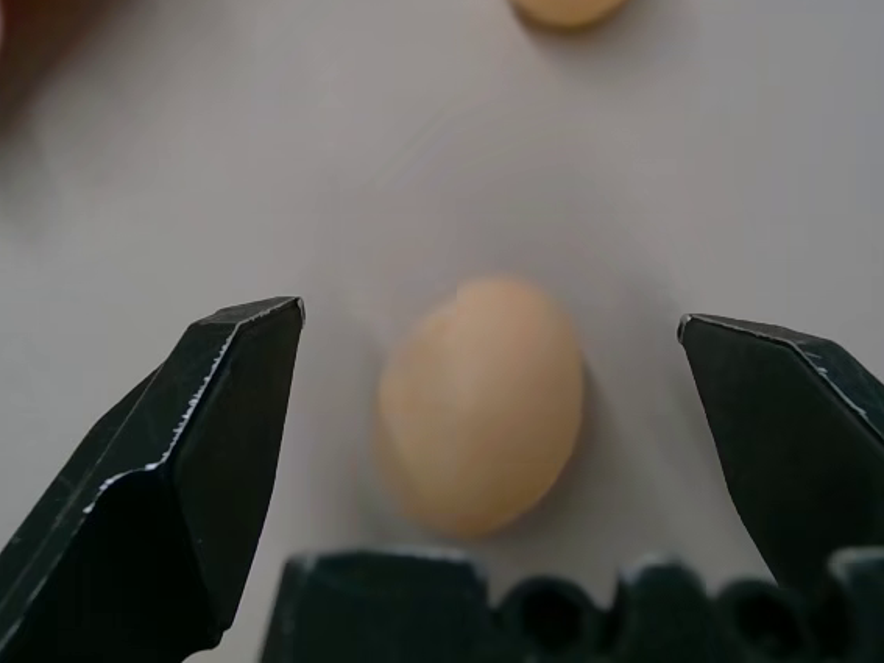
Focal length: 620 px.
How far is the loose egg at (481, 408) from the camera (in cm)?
11.0
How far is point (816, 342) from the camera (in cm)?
7.3
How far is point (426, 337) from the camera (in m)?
0.110
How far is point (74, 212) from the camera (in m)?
0.134
